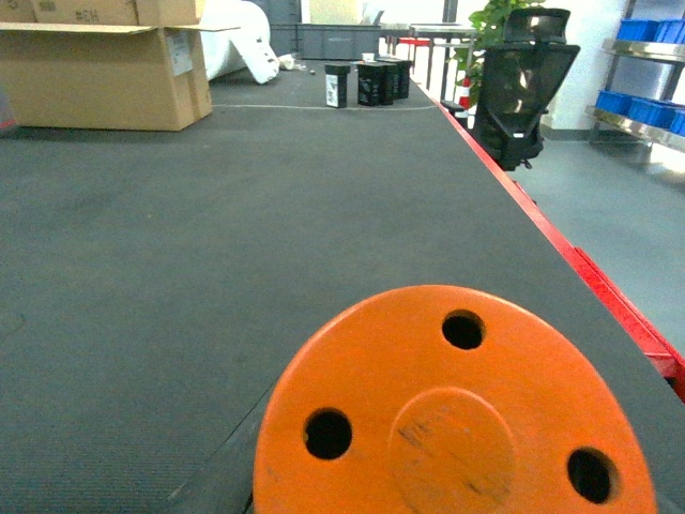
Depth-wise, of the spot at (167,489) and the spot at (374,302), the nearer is the spot at (374,302).
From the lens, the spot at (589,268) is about 57.6 cm away.
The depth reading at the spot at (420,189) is 82.4 cm.
